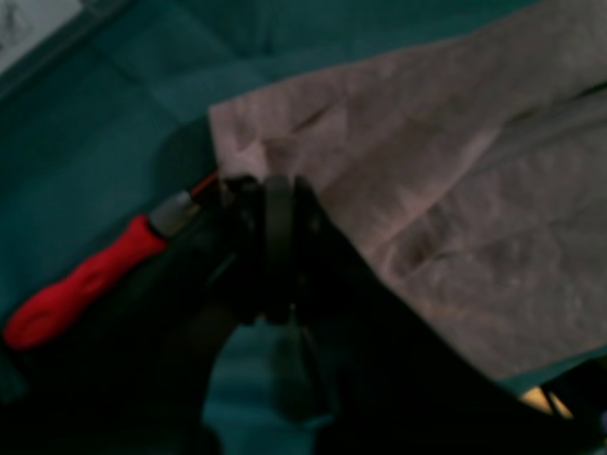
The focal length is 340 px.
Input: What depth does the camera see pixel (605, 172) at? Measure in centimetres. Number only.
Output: 15.1
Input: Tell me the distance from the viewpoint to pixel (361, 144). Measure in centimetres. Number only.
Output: 13.5
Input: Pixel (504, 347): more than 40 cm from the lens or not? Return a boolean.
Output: false
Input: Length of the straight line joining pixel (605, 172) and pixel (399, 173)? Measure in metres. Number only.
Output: 0.090
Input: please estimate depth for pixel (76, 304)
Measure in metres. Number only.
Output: 0.141
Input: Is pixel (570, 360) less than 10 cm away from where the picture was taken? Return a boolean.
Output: false
